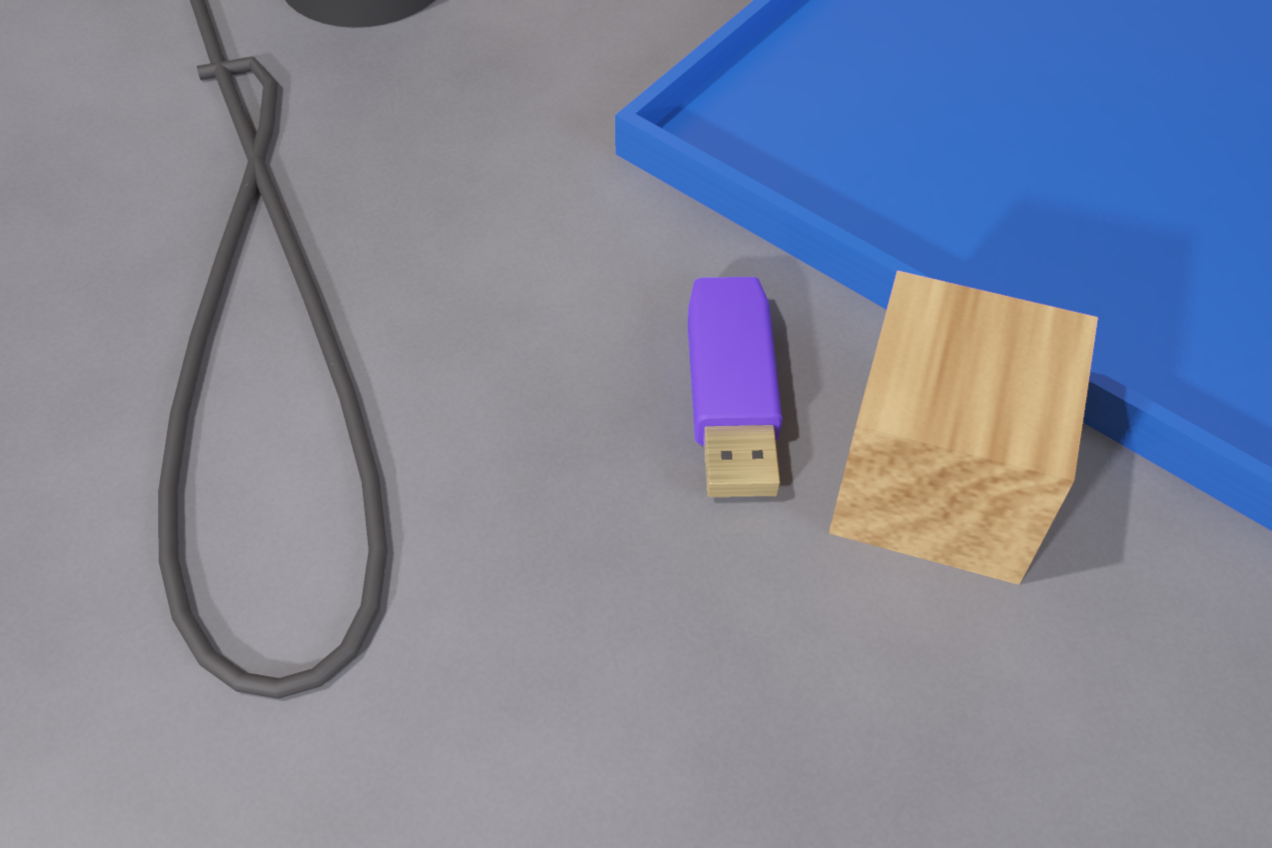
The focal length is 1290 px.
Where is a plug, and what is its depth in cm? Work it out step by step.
Location: (734, 385)
Opposite edges: (692, 389), (777, 384)
Size in the image = √((777 − 692)² + (389 − 384)²) = 85 px
Physical size ≈ 1.5 cm
Depth = focal length × physical size / size in the image = 1290 × 1.5 / 85 = 22.8 cm
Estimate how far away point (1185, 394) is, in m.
0.231
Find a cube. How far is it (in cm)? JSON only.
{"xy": [966, 427], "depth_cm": 19.2}
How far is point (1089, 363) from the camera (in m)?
0.199
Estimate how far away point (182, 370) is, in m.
0.234
